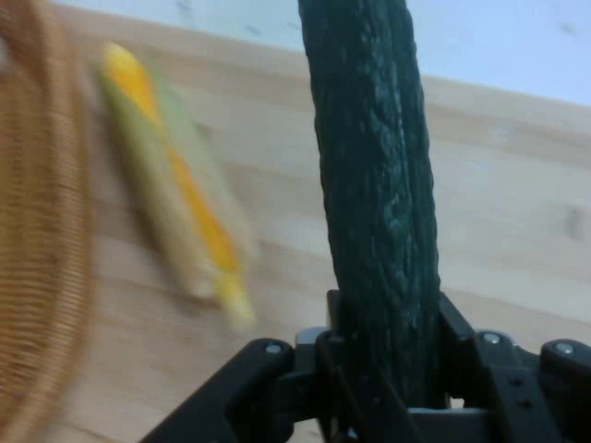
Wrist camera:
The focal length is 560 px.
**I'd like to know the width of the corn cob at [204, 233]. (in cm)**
5

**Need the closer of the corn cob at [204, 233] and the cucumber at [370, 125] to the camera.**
cucumber

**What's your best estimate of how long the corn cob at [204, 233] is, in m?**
0.20

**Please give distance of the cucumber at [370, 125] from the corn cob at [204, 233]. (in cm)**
19

